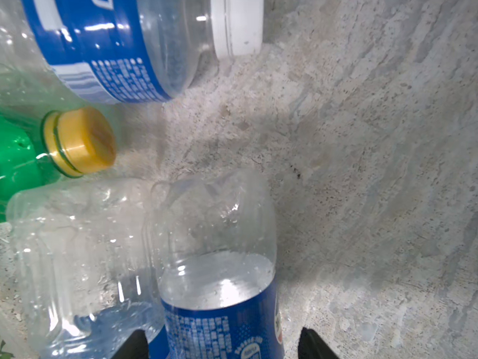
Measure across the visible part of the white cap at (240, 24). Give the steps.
Actual span ≈ 2.0 cm
Edge pixels: (211, 24), (262, 24)
Span in the image = 262 - 211 = 51 px
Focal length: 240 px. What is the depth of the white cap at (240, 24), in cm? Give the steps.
Depth = focal length × actual span / span in the image = 240 × 2.0 / 51 = 9.4 cm
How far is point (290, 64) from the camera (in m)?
0.14
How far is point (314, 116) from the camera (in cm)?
13.6
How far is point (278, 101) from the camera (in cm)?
13.8
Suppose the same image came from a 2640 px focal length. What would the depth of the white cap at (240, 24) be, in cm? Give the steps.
Depth = focal length × actual span / span in the image = 2640 × 2.0 / 51 = 103.5 cm
